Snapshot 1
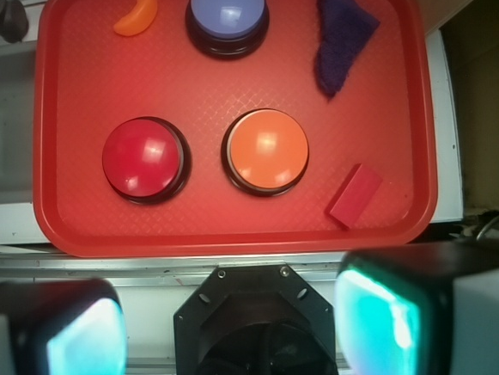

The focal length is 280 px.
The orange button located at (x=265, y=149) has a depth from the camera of 26.4cm.
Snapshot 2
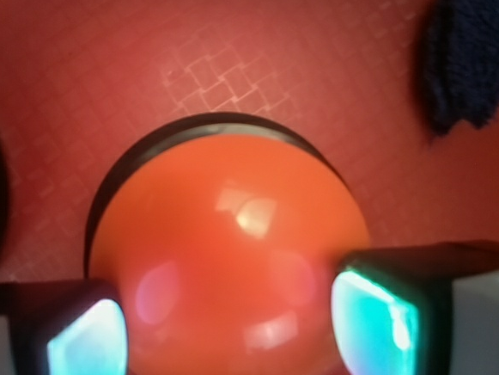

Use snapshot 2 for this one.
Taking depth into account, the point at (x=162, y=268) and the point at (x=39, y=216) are 5.5cm apart.
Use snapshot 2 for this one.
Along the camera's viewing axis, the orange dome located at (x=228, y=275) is 6.9cm out.
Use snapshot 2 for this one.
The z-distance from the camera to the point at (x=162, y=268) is 6.6cm.
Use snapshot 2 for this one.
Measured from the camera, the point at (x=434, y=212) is 11.6cm away.
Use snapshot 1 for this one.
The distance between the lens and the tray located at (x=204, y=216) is 28.9cm.
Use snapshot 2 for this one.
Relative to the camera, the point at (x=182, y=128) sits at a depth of 7.4cm.
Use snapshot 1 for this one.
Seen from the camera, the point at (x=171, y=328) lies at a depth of 27.8cm.
